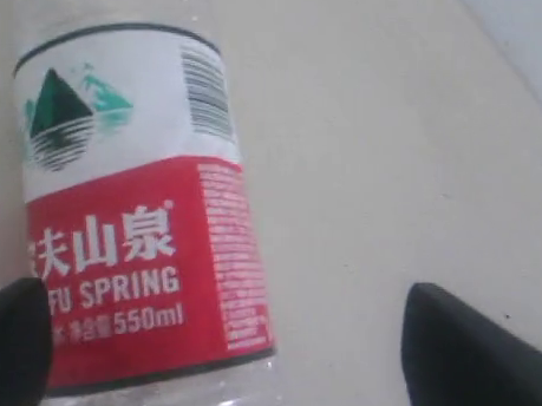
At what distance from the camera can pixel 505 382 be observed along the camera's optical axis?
0.262 ft

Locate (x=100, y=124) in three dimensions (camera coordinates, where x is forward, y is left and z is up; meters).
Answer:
(0.121, 0.036, 0.017)

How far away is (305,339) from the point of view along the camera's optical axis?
23.3 centimetres

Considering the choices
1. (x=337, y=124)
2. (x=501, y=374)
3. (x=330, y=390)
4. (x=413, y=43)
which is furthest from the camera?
(x=413, y=43)

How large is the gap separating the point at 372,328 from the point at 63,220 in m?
0.169

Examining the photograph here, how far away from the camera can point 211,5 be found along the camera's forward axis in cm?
26.2

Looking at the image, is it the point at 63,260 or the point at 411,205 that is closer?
the point at 63,260

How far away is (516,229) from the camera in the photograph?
0.331 m

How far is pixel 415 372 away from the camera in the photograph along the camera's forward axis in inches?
4.45

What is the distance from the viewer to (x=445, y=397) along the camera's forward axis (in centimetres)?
10.0

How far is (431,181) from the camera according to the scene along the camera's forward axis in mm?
306

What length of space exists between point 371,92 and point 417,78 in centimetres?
4.0

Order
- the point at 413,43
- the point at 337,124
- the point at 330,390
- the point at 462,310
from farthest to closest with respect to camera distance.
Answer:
the point at 413,43
the point at 337,124
the point at 330,390
the point at 462,310

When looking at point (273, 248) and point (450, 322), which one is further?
point (273, 248)

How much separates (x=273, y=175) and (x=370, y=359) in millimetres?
88

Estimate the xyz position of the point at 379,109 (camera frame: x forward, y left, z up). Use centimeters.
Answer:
(30.1, -5.6, 4.8)

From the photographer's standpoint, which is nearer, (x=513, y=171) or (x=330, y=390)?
(x=330, y=390)

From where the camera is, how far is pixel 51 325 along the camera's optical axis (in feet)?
0.352

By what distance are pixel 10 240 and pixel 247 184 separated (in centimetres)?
9.6

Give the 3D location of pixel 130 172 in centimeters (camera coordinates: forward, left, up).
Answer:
(11.9, 2.9, 0.6)

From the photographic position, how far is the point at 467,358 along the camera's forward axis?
9.1cm

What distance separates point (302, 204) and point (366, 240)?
3.6cm

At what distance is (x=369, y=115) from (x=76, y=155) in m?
0.200
